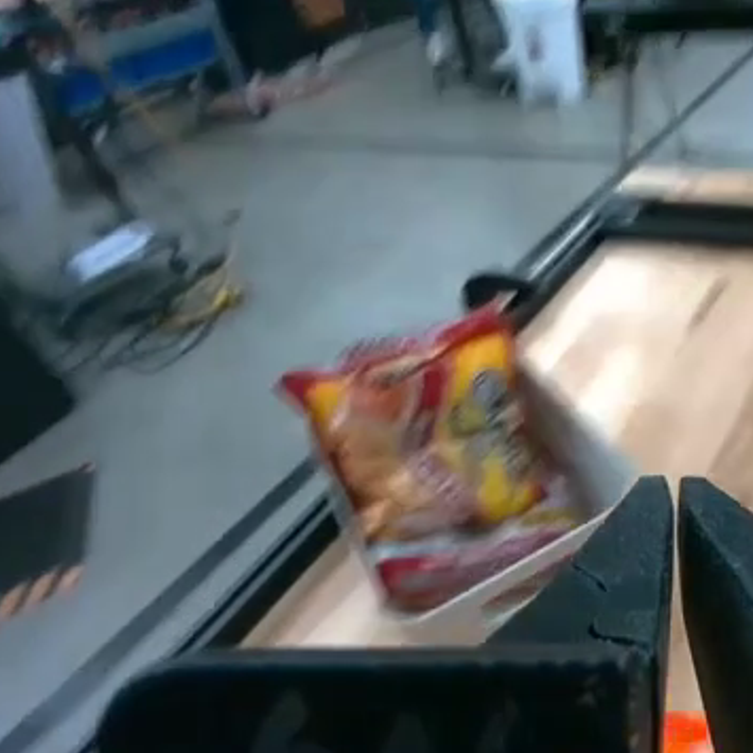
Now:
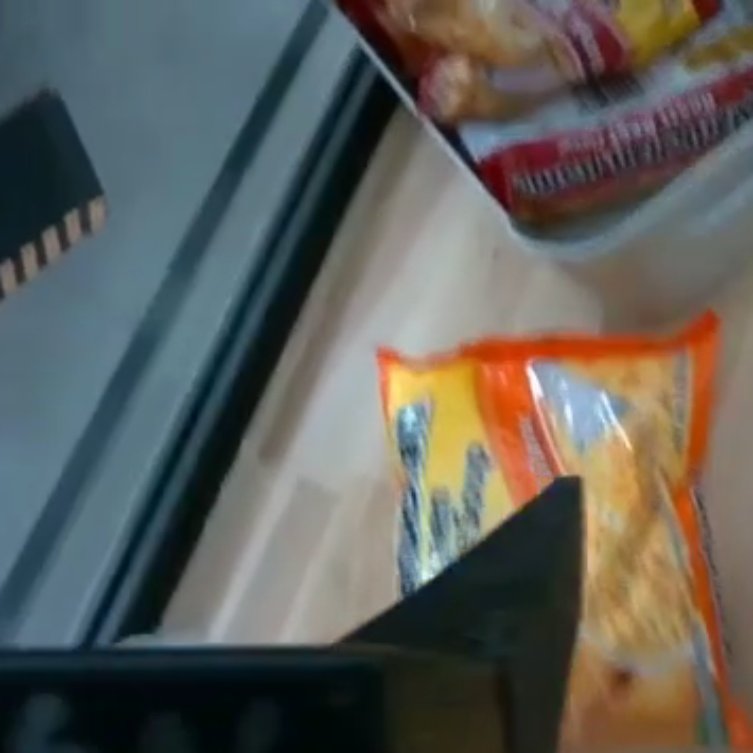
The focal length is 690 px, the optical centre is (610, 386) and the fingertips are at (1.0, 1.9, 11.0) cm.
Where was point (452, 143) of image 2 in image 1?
[366, 550]
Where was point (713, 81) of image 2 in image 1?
[529, 535]
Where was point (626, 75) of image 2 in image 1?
[486, 525]
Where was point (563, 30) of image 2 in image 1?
[447, 496]
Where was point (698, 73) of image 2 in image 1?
[527, 529]
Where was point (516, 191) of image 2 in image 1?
[396, 583]
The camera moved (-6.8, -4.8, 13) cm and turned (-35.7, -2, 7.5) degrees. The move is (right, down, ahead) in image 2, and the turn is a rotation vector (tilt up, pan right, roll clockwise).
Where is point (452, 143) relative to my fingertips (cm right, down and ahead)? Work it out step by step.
In image 1: (366, 550)
Lens distortion: small
With the camera's turn undone = (366, 550) rotated by (35.7, 2, -7.5) degrees = (379, 136)
Disparity in x = 379 - 452 = -73 px
Pixels from centre = 379 - 610 = -231 px
Depth = (focal length · move right - pixels from centre · move ahead) / disparity = (690 · (-6.8) - (-231) · 13) / (-73) = (-4692 - (-3003)) / (-73) = -1689 / (-73) = 23.1 cm
Right of the camera = (x - centre x) · depth / focal length = (452 - 610) · 23.1 / 690 = -5.3 cm
Down from the camera = (y - centre y) · depth / focal length = (143 - 386) · 23.1 / 690 = -8.1 cm
Offset = (right, down, depth) - fingertips = (-5.3, -8.1, 23.1) - (1.0, 1.9, 11.0) = (-6.3, -10.0, 12.1) cm
Between the fingers? no
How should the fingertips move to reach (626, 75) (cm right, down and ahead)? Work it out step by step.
In image 1: (486, 525)
Lens distortion: small
With the camera's turn undone = (486, 525) rotated by (35.7, 2, -7.5) degrees = (494, 91)
Disparity in x = 494 - 626 = -132 px
Pixels from centre = 494 - 610 = -116 px
Depth = (focal length · move right - pixels from centre · move ahead) / disparity = (690 · (-6.8) - (-116) · 13) / (-132) = (-4692 - (-1508)) / (-132) = -3184 / (-132) = 24.1 cm
Right of the camera = (x - centre x) · depth / focal length = (626 - 610) · 24.1 / 690 = 0.6 cm
Down from the camera = (y - centre y) · depth / focal length = (75 - 386) · 24.1 / 690 = -10.9 cm
Offset = (right, down, depth) - fingertips = (0.6, -10.9, 24.1) - (1.0, 1.9, 11.0) = (-0.4, -12.8, 13.1) cm
Between the fingers? no
